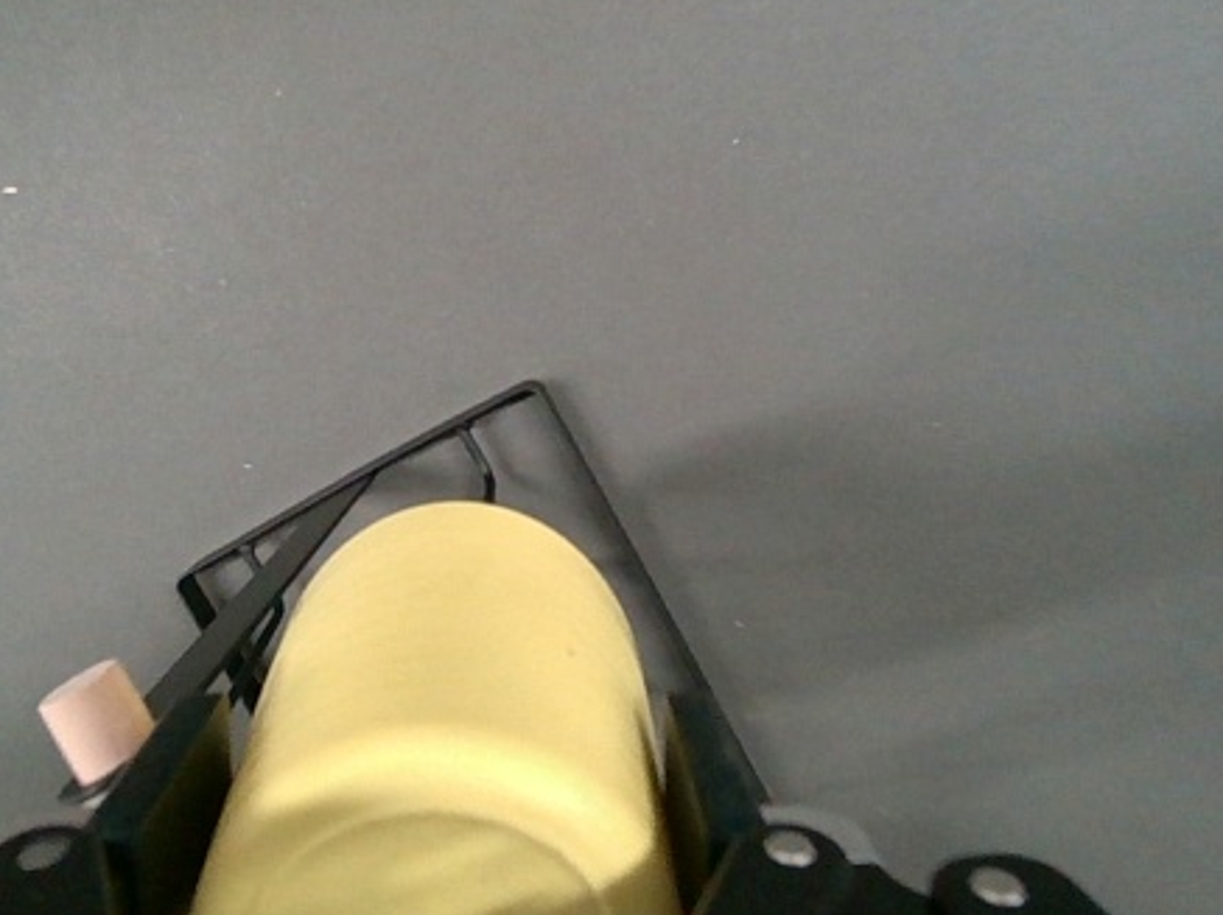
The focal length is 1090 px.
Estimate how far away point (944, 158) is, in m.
0.31
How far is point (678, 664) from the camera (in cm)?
34.1
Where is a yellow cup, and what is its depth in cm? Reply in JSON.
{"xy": [440, 854], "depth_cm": 11.9}
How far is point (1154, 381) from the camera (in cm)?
31.5
